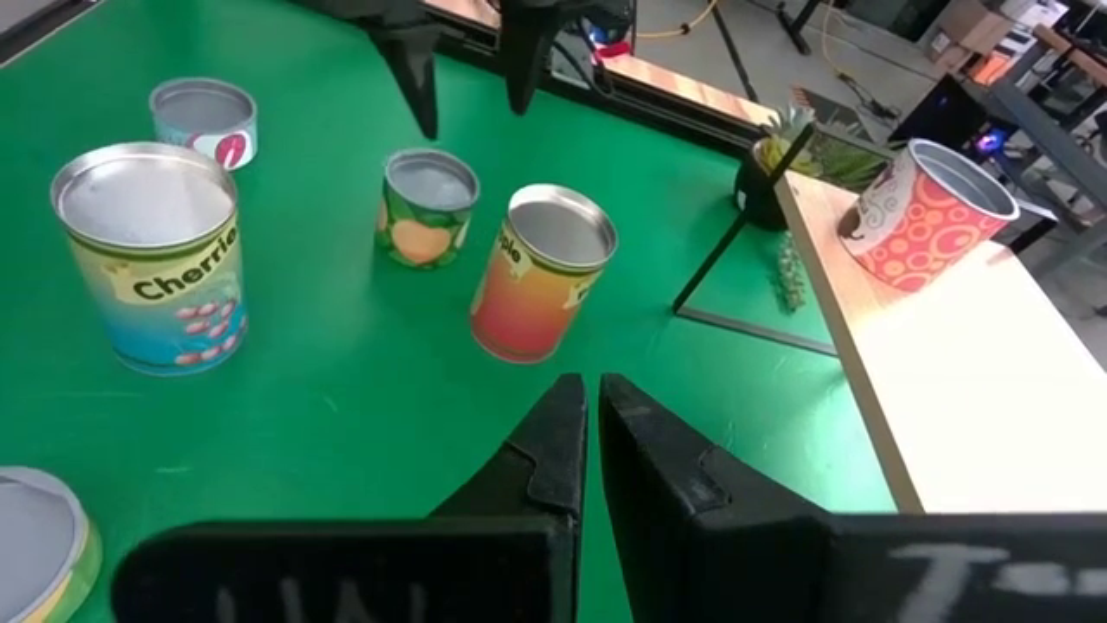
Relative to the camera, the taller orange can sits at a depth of 31.3 cm.
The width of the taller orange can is 6.3 cm.
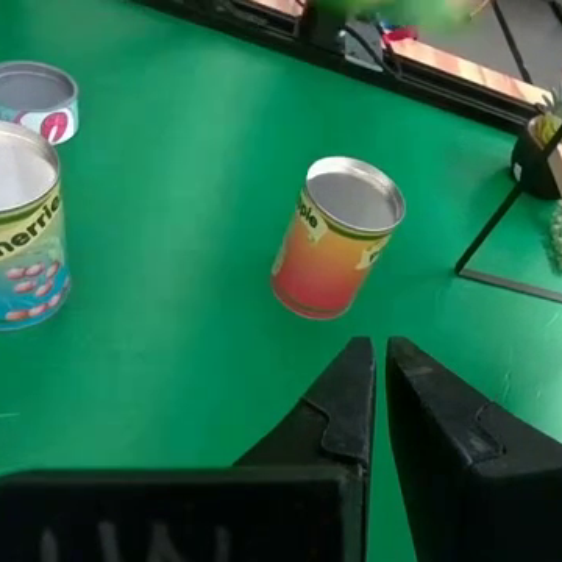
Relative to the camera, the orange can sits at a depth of 31.3 cm.
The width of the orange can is 6.1 cm.
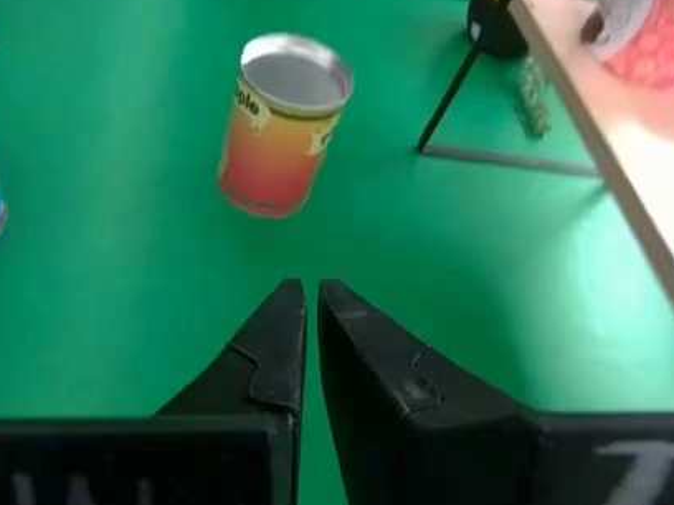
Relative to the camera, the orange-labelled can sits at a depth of 30.4 cm.
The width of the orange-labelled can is 6.1 cm.
